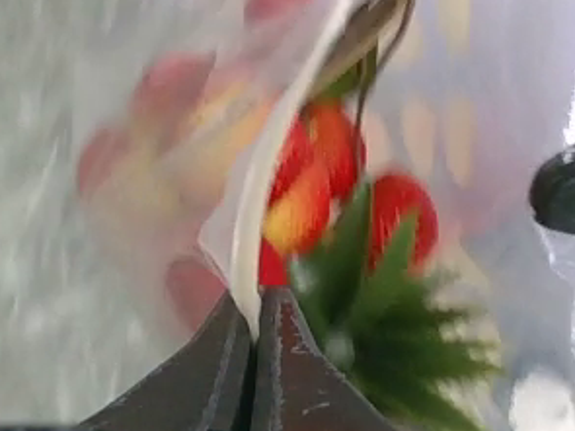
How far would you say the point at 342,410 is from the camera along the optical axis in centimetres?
8.6

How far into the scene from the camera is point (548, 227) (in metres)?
0.174

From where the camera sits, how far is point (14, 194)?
49.0 cm

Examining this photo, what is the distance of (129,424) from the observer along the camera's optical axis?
0.263 ft

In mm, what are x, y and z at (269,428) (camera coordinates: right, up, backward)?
(-2, -22, -81)

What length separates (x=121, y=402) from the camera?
88mm

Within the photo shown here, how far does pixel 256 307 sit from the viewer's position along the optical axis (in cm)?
12.7

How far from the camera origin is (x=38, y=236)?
494 mm

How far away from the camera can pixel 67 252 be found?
506 millimetres

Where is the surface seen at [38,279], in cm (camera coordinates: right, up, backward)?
(-15.9, -4.1, -48.9)

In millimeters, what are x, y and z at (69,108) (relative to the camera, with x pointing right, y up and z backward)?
(-150, 74, -524)

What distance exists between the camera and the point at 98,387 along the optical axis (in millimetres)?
502
